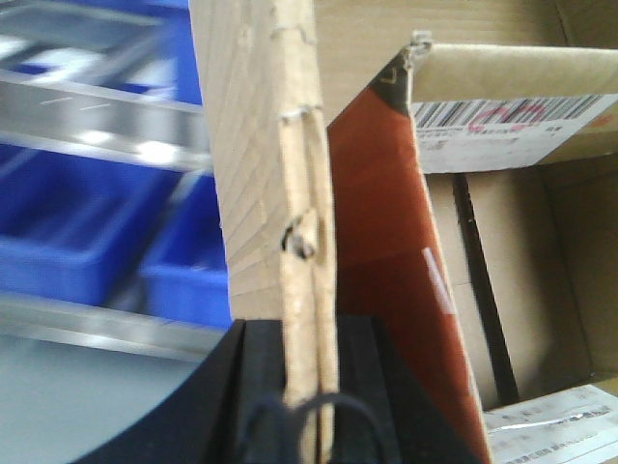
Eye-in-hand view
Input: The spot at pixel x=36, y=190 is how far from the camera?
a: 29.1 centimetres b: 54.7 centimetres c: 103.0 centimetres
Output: c
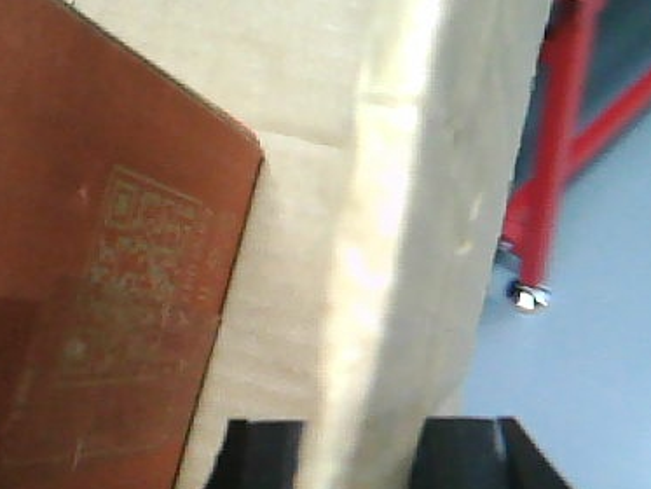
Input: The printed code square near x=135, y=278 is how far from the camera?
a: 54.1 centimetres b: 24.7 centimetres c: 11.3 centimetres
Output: b
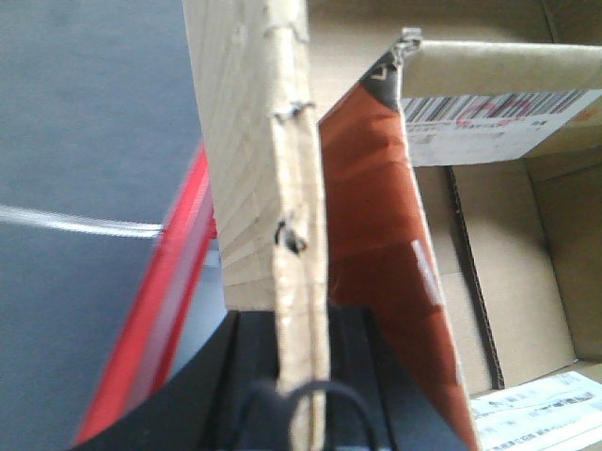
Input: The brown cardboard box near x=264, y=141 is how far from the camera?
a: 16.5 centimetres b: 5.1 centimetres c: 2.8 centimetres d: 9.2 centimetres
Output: d
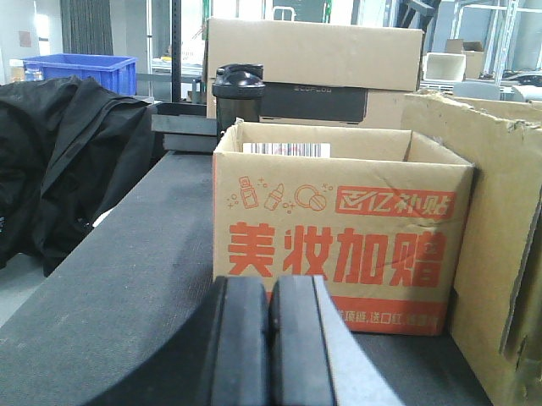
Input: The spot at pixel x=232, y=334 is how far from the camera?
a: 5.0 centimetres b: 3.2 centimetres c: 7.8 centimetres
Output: c
